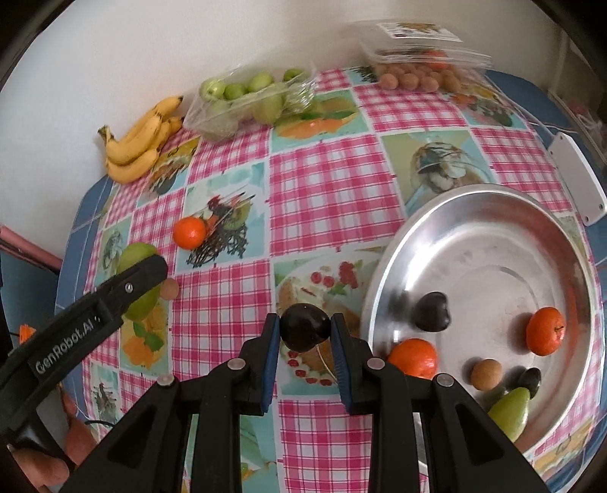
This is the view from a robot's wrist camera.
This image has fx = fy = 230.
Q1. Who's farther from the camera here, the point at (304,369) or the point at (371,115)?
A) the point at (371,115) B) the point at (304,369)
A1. A) the point at (371,115)

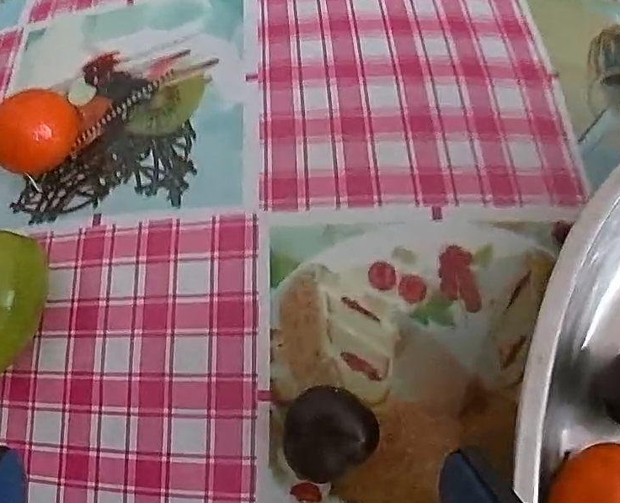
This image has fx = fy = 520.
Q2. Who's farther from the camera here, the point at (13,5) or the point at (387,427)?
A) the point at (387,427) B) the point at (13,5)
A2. B) the point at (13,5)

